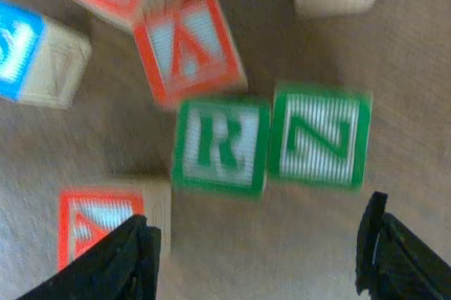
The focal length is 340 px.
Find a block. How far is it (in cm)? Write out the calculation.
Location: (20, 55)
Edges: (3, 97), (36, 14)
Size in pixels = √((36 − 3)² + (97 − 14)²) = 89 px
True size ≈ 3.1 cm
Distance from the camera = focal length × true size ÷ size in pixels = 340 × 3.1 ÷ 89 = 11.8 cm
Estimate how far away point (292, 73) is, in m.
0.137
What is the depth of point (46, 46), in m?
0.121
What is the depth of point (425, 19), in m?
0.132
